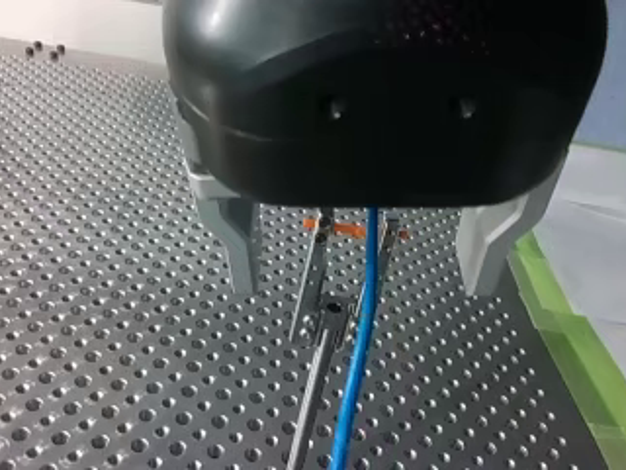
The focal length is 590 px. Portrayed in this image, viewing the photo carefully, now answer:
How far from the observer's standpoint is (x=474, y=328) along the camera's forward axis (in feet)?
1.468

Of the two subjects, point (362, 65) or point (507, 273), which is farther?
point (507, 273)

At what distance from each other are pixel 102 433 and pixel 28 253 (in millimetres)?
175

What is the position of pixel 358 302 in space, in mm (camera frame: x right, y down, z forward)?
(35, 51, 447)

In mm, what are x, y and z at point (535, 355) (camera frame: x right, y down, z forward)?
(163, 88, 433)

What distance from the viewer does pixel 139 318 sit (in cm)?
39.8

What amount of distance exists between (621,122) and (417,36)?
99.8 cm

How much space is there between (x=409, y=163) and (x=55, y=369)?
0.319 m

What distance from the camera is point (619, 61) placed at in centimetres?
102.0

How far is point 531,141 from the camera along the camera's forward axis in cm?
8.5

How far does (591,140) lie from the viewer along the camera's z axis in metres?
0.914

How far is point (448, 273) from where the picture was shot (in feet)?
1.666

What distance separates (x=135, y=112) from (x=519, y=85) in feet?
2.127

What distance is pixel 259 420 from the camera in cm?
34.0

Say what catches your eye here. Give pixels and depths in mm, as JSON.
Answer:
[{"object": "thin post", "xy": [312, 390], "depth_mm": 262}]

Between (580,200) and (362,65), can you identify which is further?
(580,200)

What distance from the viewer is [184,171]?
57.8cm

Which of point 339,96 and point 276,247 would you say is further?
point 276,247
